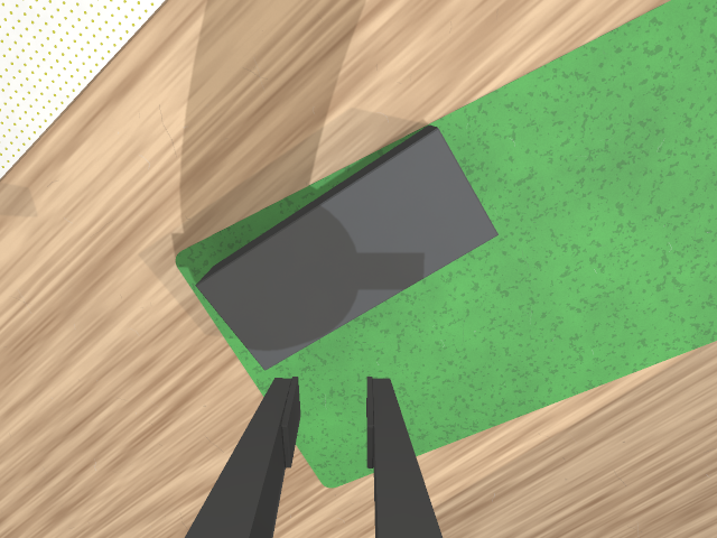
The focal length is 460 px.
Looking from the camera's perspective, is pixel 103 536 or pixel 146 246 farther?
pixel 103 536

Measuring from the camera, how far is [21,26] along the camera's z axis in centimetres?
103.6

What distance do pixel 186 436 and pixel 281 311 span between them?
0.15 m

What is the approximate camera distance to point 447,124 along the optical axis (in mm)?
260

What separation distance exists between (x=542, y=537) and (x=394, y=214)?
0.977 ft

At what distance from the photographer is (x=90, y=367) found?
0.32 meters

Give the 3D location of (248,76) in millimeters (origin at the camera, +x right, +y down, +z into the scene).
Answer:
(-61, -106, 254)

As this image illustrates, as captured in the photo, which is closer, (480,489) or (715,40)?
(715,40)

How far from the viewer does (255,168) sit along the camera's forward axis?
0.887 ft

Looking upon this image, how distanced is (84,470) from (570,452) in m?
0.36

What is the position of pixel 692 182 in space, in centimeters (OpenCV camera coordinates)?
(19.5, -5.1, 26.8)

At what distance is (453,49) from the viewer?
24.8 cm

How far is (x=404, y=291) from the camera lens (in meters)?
0.29

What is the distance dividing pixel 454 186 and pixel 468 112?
51 mm

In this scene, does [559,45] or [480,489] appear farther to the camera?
[480,489]

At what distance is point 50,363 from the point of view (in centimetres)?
31.7

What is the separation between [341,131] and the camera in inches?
10.34
